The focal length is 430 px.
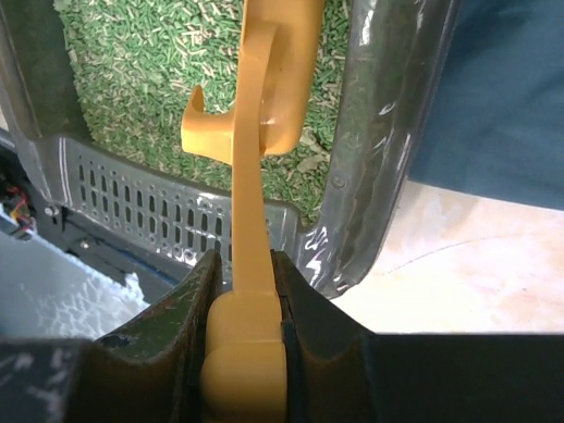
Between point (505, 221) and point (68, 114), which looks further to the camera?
point (68, 114)

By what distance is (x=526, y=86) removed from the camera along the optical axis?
194 millimetres

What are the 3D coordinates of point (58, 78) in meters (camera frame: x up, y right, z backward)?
(0.095, -0.160, -0.292)

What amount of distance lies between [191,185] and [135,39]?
0.094 meters

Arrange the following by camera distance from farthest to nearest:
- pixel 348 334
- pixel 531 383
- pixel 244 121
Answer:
pixel 244 121 > pixel 348 334 > pixel 531 383

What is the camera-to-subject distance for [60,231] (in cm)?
45.4

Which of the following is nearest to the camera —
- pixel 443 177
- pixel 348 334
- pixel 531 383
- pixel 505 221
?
pixel 531 383

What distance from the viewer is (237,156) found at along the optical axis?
13.2 centimetres

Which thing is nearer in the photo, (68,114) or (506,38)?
(506,38)

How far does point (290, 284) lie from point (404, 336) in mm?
73

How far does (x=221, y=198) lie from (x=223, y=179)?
5.6 centimetres

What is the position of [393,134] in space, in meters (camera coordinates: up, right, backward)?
(0.031, 0.045, -0.174)

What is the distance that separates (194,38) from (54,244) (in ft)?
1.150

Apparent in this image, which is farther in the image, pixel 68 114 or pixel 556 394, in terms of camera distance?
pixel 68 114

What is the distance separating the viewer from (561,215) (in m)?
0.243

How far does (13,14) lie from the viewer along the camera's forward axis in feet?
0.826

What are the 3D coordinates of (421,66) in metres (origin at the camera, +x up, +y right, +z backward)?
(0.054, 0.052, -0.159)

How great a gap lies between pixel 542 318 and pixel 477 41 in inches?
7.46

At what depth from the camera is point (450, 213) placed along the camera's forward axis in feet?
0.884

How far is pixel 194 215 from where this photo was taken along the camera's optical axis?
263 millimetres

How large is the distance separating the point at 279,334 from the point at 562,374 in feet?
0.167

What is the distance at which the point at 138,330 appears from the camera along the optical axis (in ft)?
0.249

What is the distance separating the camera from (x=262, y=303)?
0.094 m
